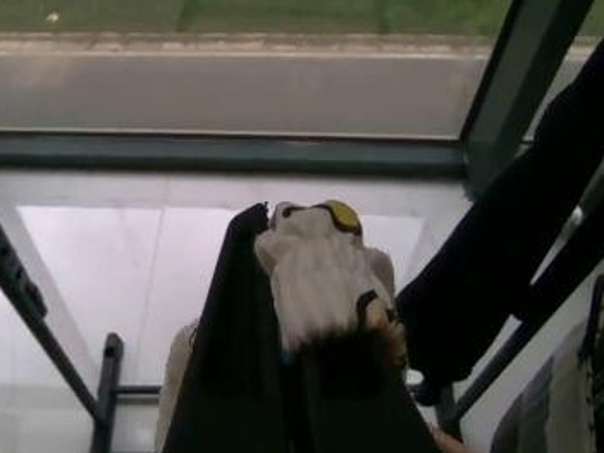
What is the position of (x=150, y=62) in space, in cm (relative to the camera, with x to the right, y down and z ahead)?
(-40.3, -43.5, 146.6)

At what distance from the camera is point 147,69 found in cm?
148.5

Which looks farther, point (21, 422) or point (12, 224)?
point (12, 224)

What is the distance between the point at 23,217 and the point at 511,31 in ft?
4.328

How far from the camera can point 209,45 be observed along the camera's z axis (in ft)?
4.712

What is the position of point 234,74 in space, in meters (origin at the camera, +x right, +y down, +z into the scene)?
(-0.182, -0.406, 1.513)

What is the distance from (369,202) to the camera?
1601mm

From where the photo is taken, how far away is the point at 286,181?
63.94 inches

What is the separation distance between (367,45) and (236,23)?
33.3 cm

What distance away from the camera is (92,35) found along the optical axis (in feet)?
4.563

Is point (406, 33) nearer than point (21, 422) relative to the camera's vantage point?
No

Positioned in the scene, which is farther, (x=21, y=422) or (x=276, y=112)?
(x=276, y=112)

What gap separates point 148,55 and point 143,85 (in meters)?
0.101

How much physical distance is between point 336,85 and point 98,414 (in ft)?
3.354

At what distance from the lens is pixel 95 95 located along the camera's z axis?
5.074 ft

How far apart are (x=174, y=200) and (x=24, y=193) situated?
0.433 meters

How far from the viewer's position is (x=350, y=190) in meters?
1.623

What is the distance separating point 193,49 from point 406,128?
2.127 ft

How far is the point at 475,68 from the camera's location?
1.524 metres

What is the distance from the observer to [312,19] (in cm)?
139.3

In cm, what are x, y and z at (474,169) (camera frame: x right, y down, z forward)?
(46.5, -15.4, 162.8)
